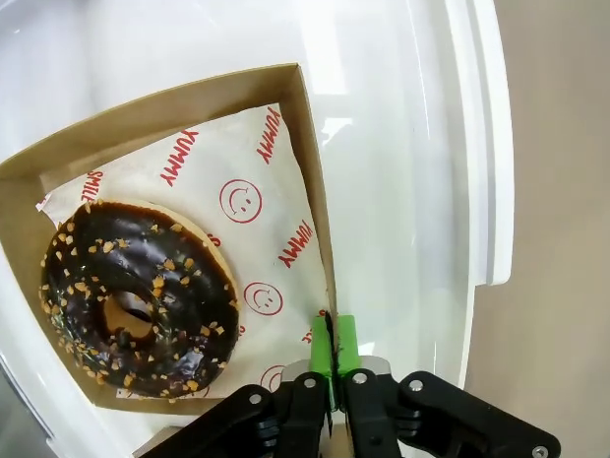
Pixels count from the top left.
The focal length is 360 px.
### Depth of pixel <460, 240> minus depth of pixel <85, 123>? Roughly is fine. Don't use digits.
three centimetres

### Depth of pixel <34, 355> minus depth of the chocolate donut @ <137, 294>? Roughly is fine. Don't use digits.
five centimetres

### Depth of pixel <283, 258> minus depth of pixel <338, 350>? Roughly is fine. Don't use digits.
two centimetres

